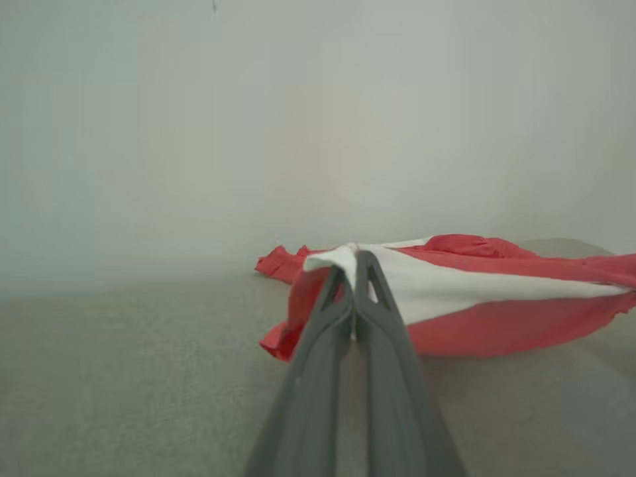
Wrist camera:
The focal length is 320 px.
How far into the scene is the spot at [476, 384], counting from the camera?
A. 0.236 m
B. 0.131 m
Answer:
A. 0.236 m
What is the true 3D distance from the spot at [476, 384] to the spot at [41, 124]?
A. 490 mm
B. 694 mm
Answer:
A. 490 mm
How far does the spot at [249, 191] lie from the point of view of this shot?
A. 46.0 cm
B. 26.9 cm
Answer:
A. 46.0 cm
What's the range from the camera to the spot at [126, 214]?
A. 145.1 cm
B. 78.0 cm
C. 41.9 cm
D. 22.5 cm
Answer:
C. 41.9 cm
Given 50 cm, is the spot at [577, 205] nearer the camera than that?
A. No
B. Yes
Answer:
A. No
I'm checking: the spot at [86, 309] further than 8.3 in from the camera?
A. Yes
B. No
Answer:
A. Yes
